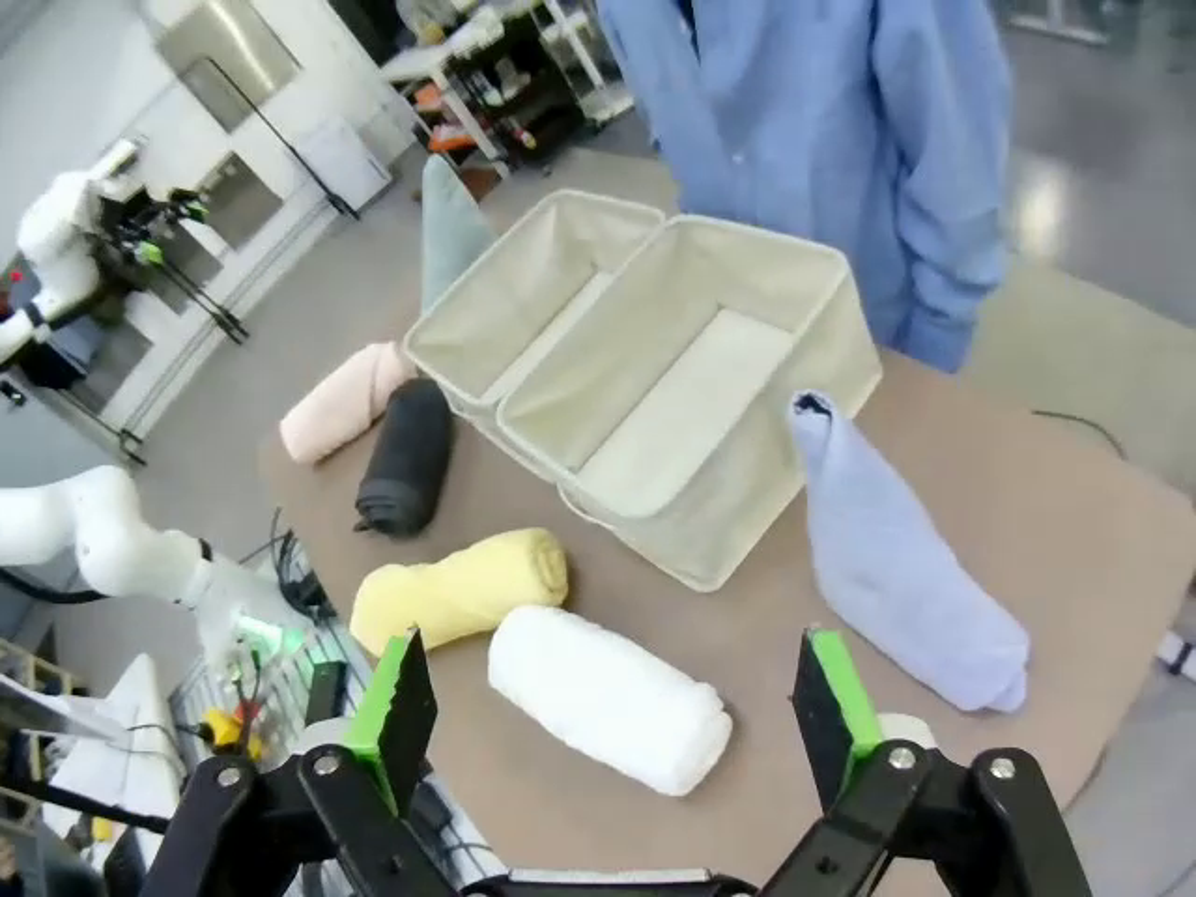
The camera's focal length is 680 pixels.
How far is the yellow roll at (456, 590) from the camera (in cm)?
65.4
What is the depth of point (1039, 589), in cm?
44.1
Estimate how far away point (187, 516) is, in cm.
299.5
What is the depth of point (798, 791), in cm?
45.1
